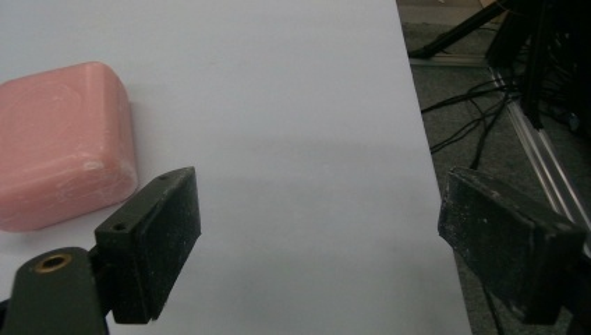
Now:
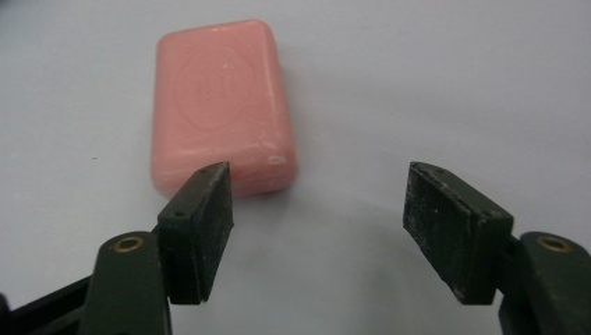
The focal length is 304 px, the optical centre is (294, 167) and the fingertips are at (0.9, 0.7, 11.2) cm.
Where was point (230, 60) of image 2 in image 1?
[61, 93]
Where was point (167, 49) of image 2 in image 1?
[4, 93]
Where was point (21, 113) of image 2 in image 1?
out of view
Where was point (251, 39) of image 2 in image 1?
[86, 75]
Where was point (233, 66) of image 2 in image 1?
[63, 97]
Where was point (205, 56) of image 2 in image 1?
[38, 93]
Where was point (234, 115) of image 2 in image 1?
[55, 135]
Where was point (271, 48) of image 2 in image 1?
[107, 81]
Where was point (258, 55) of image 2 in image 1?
[90, 86]
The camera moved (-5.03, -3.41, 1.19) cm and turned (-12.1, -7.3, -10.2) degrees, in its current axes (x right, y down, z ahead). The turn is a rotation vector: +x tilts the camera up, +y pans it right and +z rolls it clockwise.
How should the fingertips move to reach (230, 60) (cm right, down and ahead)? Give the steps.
Same point in image 1: (61, 93)
Lens distortion: small
Corrected for the turn = (61, 93) rotated by (12.1, 7.3, 10.2) degrees = (122, -8)
Disparity in x = 122 - 230 = -108 px
Pixels from centre = 122 - 294 = -172 px
Depth = (focal length * move right - pixels from centre * move ahead) / disparity = (304 * (-5.03) - (-172) * 1.19) / (-108) = (-1529.12 - (-204.68)) / (-108) = -1324.44 / (-108) = 12.3 cm
Right of the camera = (x - centre x) * depth / focal length = (230 - 294) * 12.3 / 304 = -2.6 cm
Down from the camera = (y - centre y) * depth / focal length = (60 - 167) * 12.3 / 304 = -4.3 cm
From the fingertips = (right, down, depth) - fingertips = (-2.6, -4.3, 12.3) - (0.9, 0.7, 11.2) = (-3.5, -5.0, 1.1) cm
Is that point where the fingertips would close? no
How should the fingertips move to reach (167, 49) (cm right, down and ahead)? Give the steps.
Same point in image 1: (4, 93)
Lens distortion: small
Corrected for the turn = (4, 93) rotated by (12.1, 7.3, 10.2) degrees = (71, -15)
Disparity in x = 71 - 167 = -96 px
Pixels from centre = 71 - 294 = -223 px
Depth = (focal length * move right - pixels from centre * move ahead) / disparity = (304 * (-5.03) - (-223) * 1.19) / (-96) = (-1529.12 - (-265.37)) / (-96) = -1263.75 / (-96) = 13.2 cm
Right of the camera = (x - centre x) * depth / focal length = (167 - 294) * 13.2 / 304 = -5.5 cm
Down from the camera = (y - centre y) * depth / focal length = (49 - 167) * 13.2 / 304 = -5.1 cm
From the fingertips = (right, down, depth) - fingertips = (-5.5, -5.1, 13.2) - (0.9, 0.7, 11.2) = (-6.4, -5.8, 2.0) cm
Is that point where the fingertips would close? no
